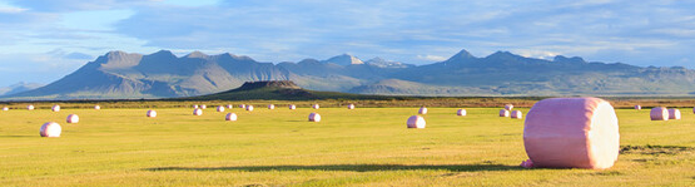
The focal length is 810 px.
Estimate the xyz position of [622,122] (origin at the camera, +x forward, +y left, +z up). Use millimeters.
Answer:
(52785, -18163, -1904)

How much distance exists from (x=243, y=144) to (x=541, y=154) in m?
14.9

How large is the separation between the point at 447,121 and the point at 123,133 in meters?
25.1

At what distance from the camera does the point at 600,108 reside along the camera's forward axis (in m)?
19.6

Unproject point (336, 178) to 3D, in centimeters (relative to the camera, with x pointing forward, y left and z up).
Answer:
(1796, 24, -188)

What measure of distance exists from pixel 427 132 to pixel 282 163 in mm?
19542

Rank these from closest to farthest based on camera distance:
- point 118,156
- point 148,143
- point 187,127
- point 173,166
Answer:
point 173,166, point 118,156, point 148,143, point 187,127

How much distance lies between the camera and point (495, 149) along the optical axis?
26.4m

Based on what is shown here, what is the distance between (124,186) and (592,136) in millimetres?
10711

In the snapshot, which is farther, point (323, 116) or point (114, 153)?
point (323, 116)

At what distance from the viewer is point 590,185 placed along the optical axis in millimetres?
16533

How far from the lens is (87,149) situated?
29746 mm

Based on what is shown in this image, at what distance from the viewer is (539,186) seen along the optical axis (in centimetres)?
1636

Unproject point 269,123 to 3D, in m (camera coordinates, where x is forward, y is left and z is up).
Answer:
(58.45, 5.56, -2.15)

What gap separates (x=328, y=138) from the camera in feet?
115

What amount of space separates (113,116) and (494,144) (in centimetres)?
5840

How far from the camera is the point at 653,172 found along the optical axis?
18.7 metres

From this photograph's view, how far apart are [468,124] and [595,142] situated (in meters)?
32.8

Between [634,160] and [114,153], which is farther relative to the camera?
[114,153]

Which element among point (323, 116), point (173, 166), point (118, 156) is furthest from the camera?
point (323, 116)

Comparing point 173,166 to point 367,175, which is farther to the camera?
point 173,166

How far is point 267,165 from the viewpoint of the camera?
21963mm

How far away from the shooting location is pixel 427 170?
19922 millimetres
